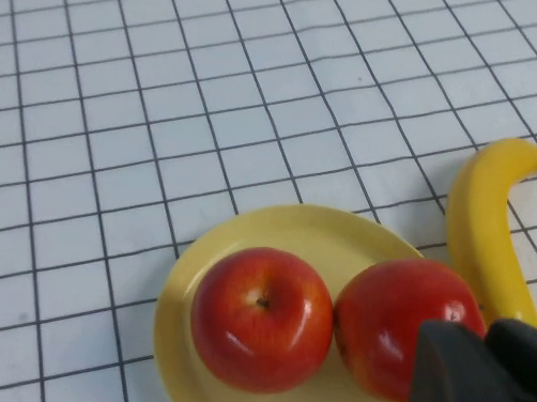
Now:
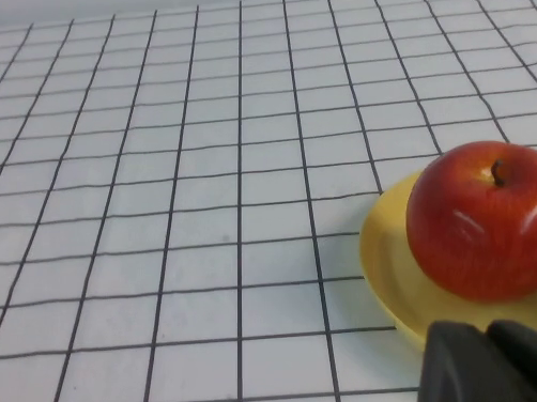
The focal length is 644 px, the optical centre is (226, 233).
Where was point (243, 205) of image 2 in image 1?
[38, 270]
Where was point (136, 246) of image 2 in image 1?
out of view
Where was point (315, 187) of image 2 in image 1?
[111, 240]
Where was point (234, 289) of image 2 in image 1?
[37, 382]
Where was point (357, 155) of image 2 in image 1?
[151, 194]
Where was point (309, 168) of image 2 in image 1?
[104, 213]
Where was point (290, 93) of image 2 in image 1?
[76, 103]
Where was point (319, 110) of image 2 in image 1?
[109, 129]
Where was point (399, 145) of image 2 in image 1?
[190, 178]
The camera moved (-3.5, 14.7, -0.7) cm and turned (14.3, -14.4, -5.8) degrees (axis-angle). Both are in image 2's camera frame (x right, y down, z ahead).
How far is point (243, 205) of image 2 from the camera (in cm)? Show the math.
Match in image 1: (38, 270)
Lens distortion: small
With the camera's turn undone = (38, 270) rotated by (-14.3, 14.4, 5.8) degrees = (190, 421)
Disparity in y = 421 - 205 = 216 px
Pixels from centre = 421 - 233 = 188 px
Depth = (focal length * move down - pixels from centre * move ahead) / disparity = (644 * 14.7 - 188 * (-0.7)) / 216 = (9466.8 - (-131.6)) / 216 = 9598.4 / 216 = 44.4 cm
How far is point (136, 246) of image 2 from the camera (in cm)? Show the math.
Match in image 1: out of view, so can't triangulate
Depth ~ 42.7 cm
